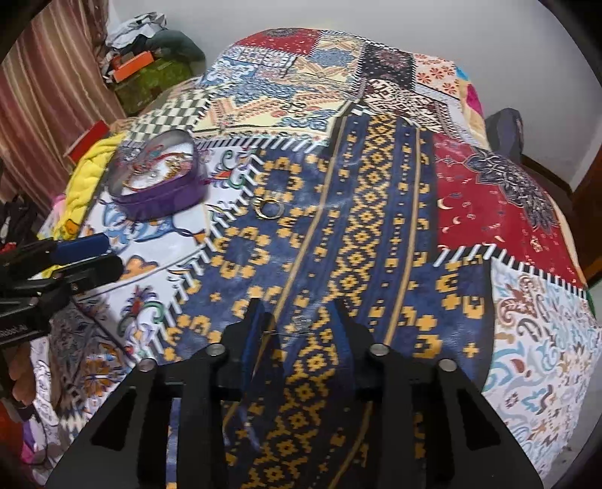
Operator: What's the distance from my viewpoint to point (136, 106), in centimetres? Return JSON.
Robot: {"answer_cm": 113.4}
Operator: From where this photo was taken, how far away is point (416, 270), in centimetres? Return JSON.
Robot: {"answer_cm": 11.8}
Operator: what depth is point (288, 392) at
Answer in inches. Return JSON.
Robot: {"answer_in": 4.2}
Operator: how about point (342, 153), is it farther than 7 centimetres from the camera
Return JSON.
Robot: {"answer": true}
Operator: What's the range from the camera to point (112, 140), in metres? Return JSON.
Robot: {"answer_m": 0.392}
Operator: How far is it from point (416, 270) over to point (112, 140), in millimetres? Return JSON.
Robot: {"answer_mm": 642}
